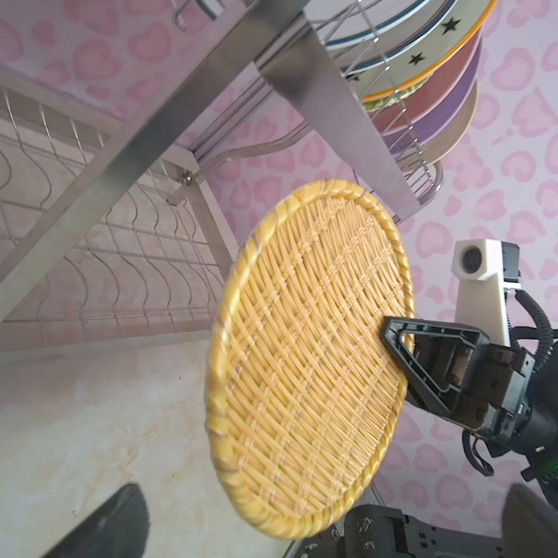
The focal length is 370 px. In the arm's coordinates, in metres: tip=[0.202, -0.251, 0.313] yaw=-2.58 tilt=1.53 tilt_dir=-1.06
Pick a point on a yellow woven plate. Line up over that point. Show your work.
Yellow woven plate: pixel (307, 385)
Spot straight below the gripper: left of the picture
Error right in the picture ≈ 0.032 m
Error up in the picture ≈ 0.089 m
Picture right, in the arm's axes = (cos(yaw), sin(yaw)) = (cos(-2.58), sin(-2.58)) = (-0.846, -0.533)
Picture up, in the arm's axes = (-sin(yaw), cos(yaw)) = (0.533, -0.846)
Move = error right × picture right + error up × picture up = 0.032 × (-0.846, -0.533) + 0.089 × (0.533, -0.846) = (0.020, -0.092) m
New position = tip + move = (0.202, -0.251) + (0.020, -0.092) = (0.222, -0.343) m
Length of the move = √(0.020² + (-0.092)²) = 0.094 m
Lined up before the move (within 0.02 m)? 0.094 ≥ 0.02, so no
